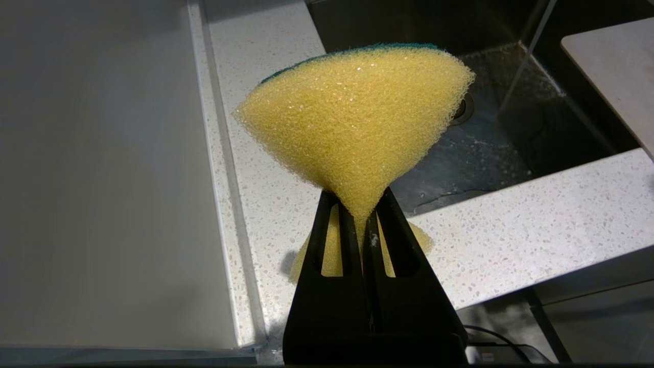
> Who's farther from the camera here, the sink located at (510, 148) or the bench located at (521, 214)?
the sink
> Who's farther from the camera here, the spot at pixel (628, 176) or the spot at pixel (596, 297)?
the spot at pixel (596, 297)
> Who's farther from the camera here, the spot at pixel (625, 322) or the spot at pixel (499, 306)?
the spot at pixel (499, 306)
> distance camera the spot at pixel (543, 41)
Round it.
67 cm
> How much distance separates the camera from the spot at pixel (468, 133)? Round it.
66 cm
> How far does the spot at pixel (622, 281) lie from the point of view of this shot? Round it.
67 cm
